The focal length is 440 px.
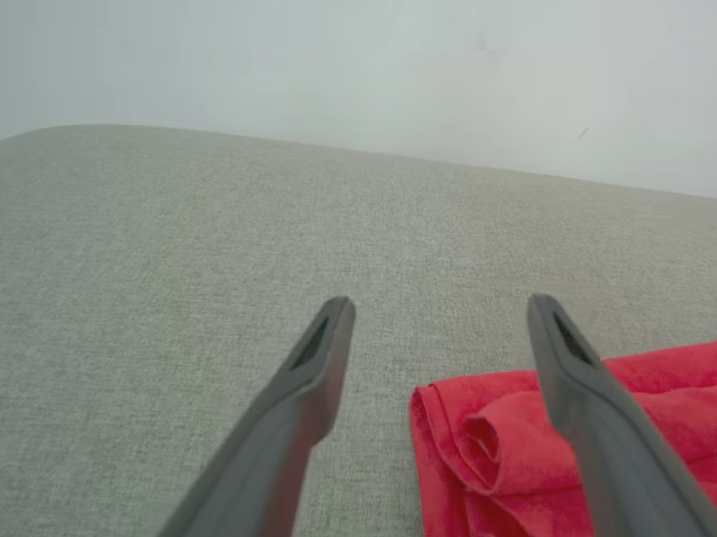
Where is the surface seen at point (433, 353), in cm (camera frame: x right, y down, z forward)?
(3.6, 4.1, 20.7)

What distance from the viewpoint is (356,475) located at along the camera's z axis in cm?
16.7

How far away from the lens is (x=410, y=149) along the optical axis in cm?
57.8

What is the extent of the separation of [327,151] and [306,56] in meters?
0.199

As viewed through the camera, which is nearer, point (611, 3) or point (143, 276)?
point (143, 276)

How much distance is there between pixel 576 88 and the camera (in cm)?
51.0

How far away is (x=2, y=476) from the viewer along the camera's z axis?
0.167 meters

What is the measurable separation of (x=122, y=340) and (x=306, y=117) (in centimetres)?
42.1

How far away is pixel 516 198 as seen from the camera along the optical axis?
33.4 centimetres

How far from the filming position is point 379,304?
9.10 inches

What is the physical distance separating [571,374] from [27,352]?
22.2cm

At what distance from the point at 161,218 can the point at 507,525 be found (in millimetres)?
253

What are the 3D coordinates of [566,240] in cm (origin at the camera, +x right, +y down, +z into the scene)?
(14.5, -1.9, 28.6)

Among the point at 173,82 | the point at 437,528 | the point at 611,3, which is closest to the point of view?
the point at 437,528

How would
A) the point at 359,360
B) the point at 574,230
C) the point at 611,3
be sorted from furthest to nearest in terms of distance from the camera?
the point at 611,3, the point at 574,230, the point at 359,360

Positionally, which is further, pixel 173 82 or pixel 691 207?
pixel 173 82

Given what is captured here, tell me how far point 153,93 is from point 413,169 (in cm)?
38.5

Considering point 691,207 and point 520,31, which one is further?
point 520,31

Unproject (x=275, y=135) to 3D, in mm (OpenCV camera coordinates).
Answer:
(-107, -175, 584)

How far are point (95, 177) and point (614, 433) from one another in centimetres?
36.4

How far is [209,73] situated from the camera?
1.790ft

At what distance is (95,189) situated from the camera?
31.8cm

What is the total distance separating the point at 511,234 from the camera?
288 millimetres
